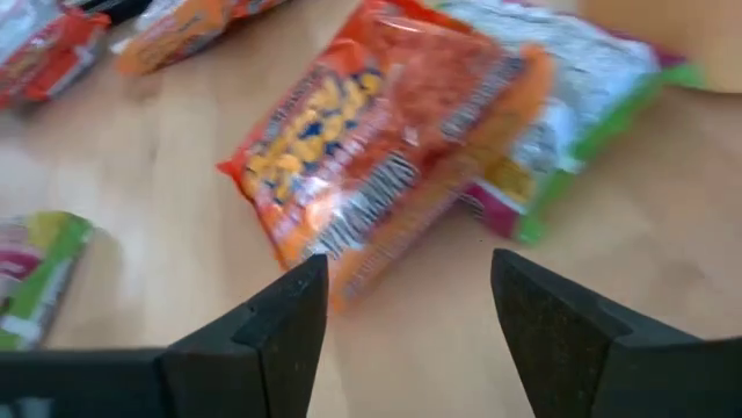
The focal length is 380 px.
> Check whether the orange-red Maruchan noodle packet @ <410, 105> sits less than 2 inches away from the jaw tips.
No
